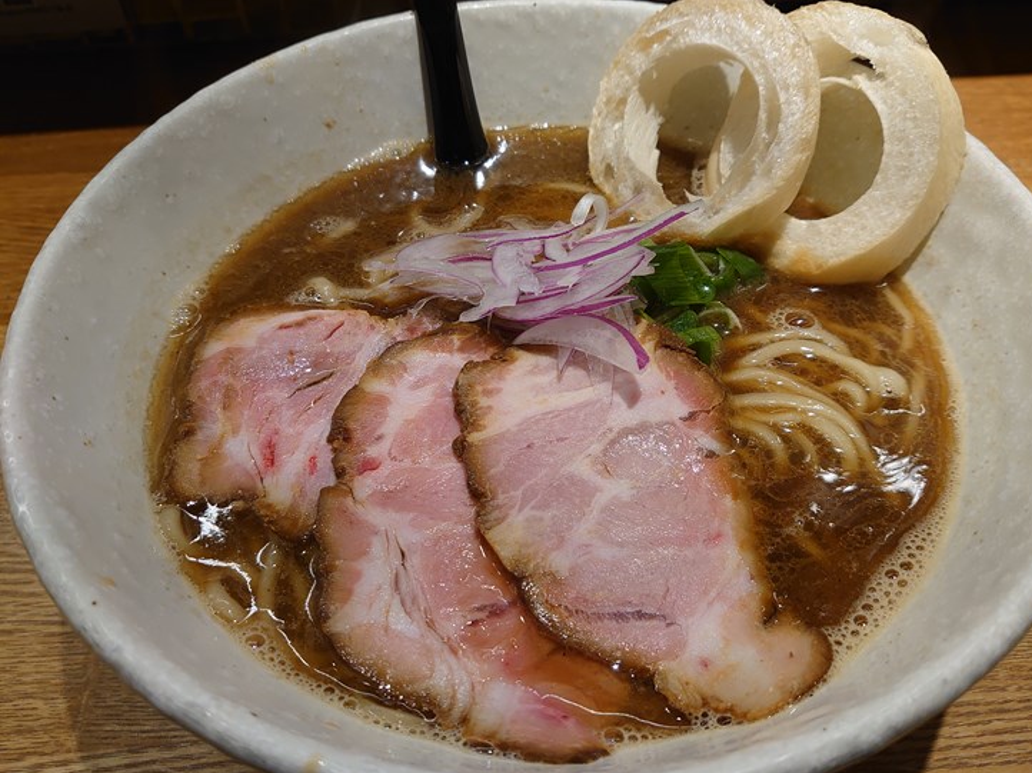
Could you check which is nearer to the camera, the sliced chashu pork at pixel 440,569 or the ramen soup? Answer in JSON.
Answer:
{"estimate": "sliced chashu pork"}
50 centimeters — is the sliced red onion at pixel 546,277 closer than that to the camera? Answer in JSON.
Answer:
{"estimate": true}
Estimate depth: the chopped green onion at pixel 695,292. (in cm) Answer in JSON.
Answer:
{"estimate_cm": 26.2}
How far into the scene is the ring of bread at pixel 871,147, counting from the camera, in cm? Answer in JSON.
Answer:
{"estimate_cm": 27.5}
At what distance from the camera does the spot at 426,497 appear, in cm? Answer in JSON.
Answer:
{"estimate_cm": 22.9}
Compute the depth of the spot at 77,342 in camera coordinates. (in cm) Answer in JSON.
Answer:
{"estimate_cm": 23.9}
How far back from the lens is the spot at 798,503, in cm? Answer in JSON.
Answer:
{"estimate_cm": 24.0}
